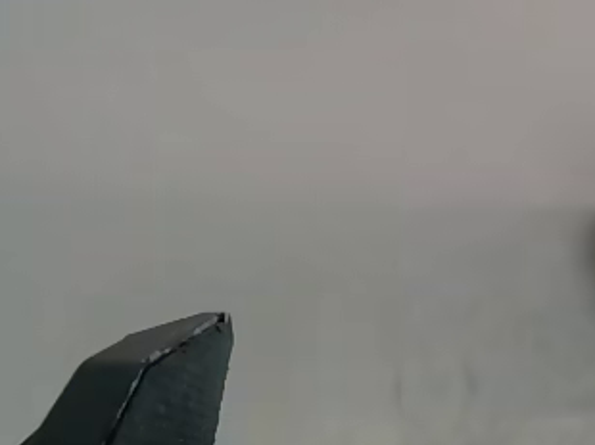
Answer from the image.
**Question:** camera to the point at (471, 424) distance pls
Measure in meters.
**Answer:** around 0.198 m

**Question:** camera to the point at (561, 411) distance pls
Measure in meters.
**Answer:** around 0.201 m

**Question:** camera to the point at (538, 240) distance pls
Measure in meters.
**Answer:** around 0.255 m

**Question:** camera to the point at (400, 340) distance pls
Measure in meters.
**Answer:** around 0.222 m

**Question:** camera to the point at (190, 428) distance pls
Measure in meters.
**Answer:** around 0.087 m

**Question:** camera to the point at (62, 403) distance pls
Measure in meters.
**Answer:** around 0.074 m

